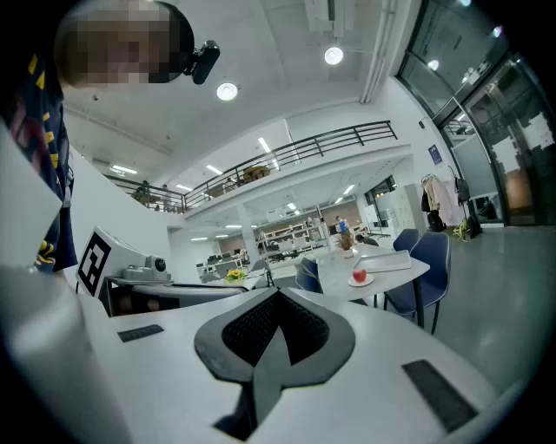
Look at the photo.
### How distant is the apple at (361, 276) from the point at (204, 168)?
about 7.6 m

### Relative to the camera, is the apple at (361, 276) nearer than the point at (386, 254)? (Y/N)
Y

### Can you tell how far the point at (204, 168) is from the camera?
about 6.0 m

